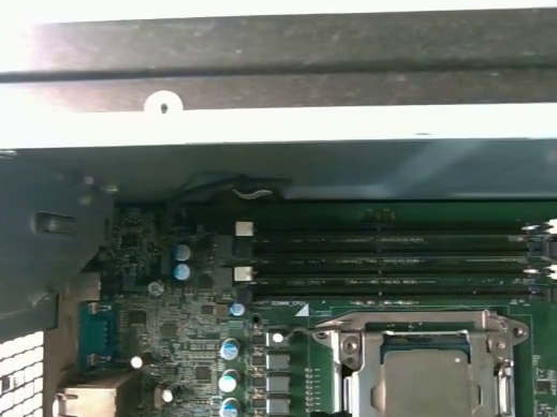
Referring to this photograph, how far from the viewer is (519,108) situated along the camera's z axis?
6.1 centimetres

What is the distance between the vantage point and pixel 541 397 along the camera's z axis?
19.7 cm

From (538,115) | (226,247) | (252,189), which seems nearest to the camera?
(538,115)

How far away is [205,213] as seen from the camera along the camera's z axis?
0.212 metres

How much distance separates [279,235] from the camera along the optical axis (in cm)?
20.8

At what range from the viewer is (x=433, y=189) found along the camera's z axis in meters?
0.181

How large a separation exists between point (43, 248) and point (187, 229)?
8.7 centimetres

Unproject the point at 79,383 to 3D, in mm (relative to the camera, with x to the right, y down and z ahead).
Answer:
(-87, 76, 180)

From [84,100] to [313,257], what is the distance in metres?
0.155

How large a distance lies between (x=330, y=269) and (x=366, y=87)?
151 millimetres

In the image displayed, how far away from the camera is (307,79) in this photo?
0.062 meters

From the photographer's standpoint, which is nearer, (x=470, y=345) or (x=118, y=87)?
(x=118, y=87)

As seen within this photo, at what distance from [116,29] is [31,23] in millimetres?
13

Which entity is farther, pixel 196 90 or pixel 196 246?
pixel 196 246

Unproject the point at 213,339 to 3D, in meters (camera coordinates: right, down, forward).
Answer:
(-0.032, 0.064, 0.204)

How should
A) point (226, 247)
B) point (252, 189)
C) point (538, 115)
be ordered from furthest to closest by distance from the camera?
1. point (226, 247)
2. point (252, 189)
3. point (538, 115)

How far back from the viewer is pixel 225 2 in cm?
6.3

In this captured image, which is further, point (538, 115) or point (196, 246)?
point (196, 246)

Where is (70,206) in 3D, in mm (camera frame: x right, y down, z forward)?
(-70, -1, 141)

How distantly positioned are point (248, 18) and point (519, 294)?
7.67 inches

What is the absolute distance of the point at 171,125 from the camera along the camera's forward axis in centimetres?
6.3

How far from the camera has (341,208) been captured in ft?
0.688

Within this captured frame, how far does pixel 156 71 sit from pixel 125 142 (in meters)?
0.011
